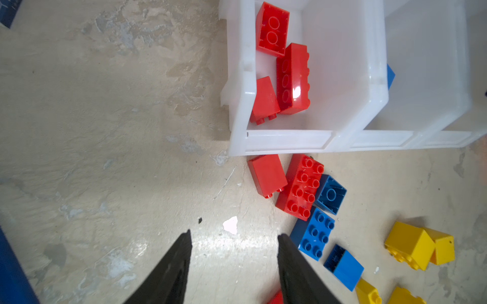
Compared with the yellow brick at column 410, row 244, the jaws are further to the left in the image.
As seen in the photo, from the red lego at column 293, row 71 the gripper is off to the left.
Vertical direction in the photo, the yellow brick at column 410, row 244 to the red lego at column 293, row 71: up.
